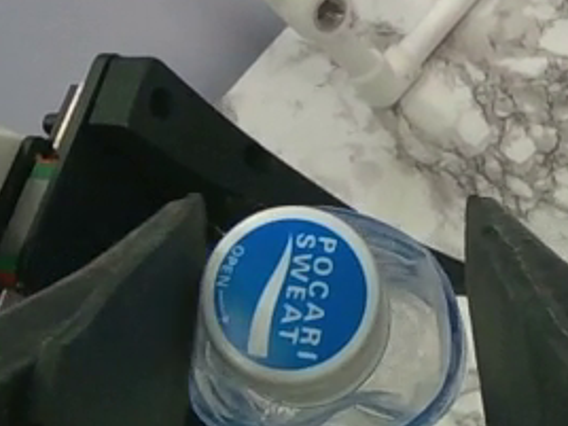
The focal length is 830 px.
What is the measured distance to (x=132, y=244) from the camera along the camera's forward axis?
0.404 ft

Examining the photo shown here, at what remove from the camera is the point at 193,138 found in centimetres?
21.3

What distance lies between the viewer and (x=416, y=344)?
17.9 cm

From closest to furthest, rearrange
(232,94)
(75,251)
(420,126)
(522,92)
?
(75,251) → (522,92) → (420,126) → (232,94)

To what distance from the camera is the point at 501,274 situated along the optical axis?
0.345 ft

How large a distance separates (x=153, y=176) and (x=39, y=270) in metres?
0.038

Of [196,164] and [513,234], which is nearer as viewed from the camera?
[513,234]

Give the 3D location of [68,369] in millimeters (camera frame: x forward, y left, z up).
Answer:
(84, 20, -15)

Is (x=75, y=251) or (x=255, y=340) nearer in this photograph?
(x=255, y=340)

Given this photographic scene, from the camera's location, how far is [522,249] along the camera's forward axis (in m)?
0.111

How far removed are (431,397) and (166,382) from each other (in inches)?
3.25

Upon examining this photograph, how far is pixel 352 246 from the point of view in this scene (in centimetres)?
13.7

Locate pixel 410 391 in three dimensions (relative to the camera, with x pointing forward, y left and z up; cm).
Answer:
(18.0, -2.7, -3.7)

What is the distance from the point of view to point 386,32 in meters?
0.716

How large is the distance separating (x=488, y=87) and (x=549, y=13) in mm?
77

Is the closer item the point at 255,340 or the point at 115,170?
the point at 255,340

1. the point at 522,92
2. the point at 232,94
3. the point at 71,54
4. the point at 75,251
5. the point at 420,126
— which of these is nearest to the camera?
the point at 75,251

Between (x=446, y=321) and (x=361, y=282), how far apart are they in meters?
0.056

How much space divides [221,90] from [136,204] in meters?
0.635

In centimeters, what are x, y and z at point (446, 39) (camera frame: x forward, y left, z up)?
(67.3, -13.5, 14.4)

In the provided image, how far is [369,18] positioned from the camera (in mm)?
733

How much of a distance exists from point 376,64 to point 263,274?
52.0 cm

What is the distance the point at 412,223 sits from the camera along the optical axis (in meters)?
0.618
